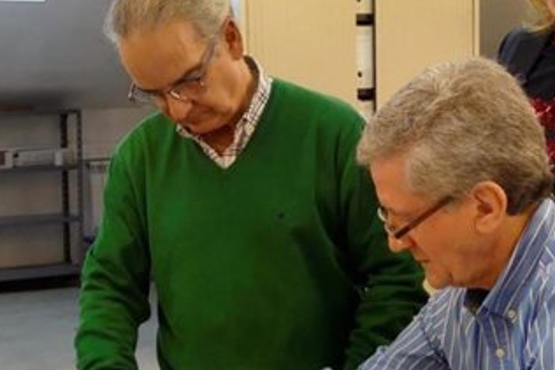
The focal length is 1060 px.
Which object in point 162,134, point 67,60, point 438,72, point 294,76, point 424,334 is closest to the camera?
point 438,72

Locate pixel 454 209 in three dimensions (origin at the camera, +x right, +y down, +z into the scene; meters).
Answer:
(0.19, 0.03, 1.16)

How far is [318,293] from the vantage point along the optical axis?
5.32 feet

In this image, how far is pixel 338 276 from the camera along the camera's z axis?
1.63m

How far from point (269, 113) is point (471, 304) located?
505 mm

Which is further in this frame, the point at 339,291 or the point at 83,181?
the point at 83,181

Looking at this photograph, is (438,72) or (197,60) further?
(197,60)

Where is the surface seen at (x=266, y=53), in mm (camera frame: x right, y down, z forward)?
(-51, -574, 4658)

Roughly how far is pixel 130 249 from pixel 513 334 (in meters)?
0.71

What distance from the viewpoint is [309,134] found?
163 cm

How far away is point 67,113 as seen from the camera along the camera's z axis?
763 cm

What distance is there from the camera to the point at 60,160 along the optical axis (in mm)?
7461

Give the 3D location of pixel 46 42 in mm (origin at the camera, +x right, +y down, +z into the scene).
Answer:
(-1415, -871, 6498)

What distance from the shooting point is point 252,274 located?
1.61 meters

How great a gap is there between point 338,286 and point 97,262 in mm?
393

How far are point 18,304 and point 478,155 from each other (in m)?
6.17

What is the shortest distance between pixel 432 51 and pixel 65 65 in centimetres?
279

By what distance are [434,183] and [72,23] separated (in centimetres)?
547

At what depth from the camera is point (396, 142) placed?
3.80 feet

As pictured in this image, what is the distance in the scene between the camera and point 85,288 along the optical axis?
172 cm

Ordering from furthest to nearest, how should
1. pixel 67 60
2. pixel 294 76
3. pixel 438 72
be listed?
pixel 67 60 → pixel 294 76 → pixel 438 72

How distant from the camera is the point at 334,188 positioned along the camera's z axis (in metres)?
1.62

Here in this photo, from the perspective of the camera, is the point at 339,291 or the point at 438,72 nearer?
the point at 438,72
